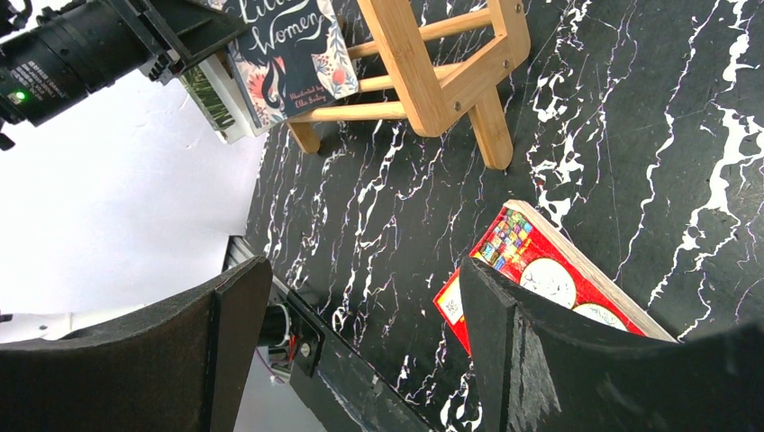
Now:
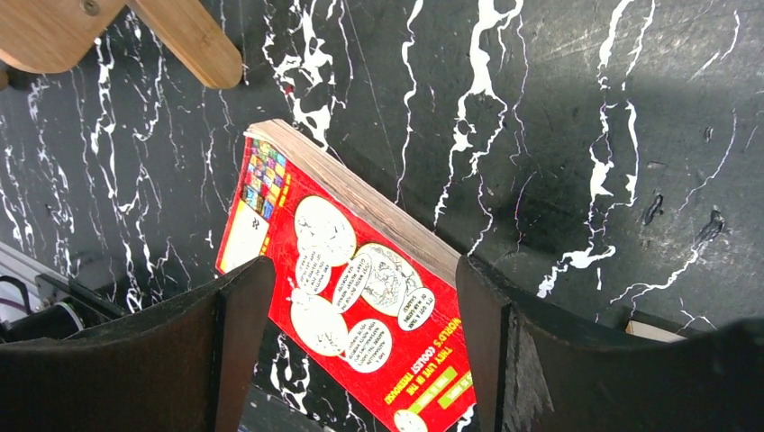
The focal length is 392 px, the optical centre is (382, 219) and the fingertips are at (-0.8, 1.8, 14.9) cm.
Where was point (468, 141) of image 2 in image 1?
[696, 243]
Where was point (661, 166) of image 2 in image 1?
out of view
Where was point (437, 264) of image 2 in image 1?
[650, 332]
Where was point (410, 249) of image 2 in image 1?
[628, 315]
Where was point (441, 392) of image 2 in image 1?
out of view
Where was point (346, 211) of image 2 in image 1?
[576, 273]
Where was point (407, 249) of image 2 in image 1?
[626, 314]
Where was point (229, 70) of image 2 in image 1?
[504, 158]
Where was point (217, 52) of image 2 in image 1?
[502, 145]
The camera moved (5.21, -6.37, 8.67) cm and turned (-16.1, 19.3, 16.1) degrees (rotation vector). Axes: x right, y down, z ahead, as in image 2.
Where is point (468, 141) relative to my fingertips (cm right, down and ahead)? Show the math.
Match in image 1: (696, 243)
Lens distortion: small
Without the rotation = (696, 243) rotated by (16.1, -19.3, -16.1) degrees = (511, 77)
Shift in y = 77 - 141 = -64 px
Pixels from centre = 77 - 219 = -142 px
Depth = (focal length * move down - pixels from centre * move ahead) / shift = (392 * (-6.37) - (-142) * 8.67) / (-64) = (-2497.04 - (-1231.14)) / (-64) = -1265.9 / (-64) = 19.8 cm
Right of the camera = (x - centre x) * depth / focal length = (468 - 382) * 19.8 / 392 = 4.3 cm
Down from the camera = (y - centre y) * depth / focal length = (141 - 219) * 19.8 / 392 = -3.9 cm
From the fingertips = (right, down, depth) - fingertips = (4.3, -3.9, 19.8) - (-0.8, 1.8, 14.9) = (5.1, -5.7, 4.9) cm
Between the fingers? no
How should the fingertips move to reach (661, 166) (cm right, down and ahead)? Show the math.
Match in image 1: out of view, so can't triangulate
Depth by eye ≈ 16.0 cm
Right of the camera = (x - centre x) * depth / focal length = (661 - 382) * 16.0 / 392 = 11.4 cm
Down from the camera = (y - centre y) * depth / focal length = (166 - 219) * 16.0 / 392 = -2.2 cm
From the fingertips = (right, down, depth) - fingertips = (11.4, -2.2, 16.0) - (-0.8, 1.8, 14.9) = (12.2, -4.0, 1.1) cm
Between the fingers? no
